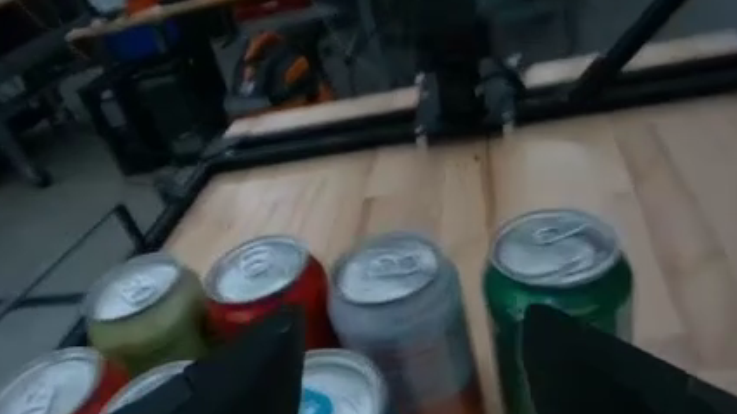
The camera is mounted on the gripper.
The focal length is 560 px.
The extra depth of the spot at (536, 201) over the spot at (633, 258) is 0.1 metres.
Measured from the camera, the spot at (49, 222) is 2.8 metres away.
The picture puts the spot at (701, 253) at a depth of 0.4 metres.
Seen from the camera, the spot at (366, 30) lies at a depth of 3.2 metres.
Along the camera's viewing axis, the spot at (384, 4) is 3.3 metres out.
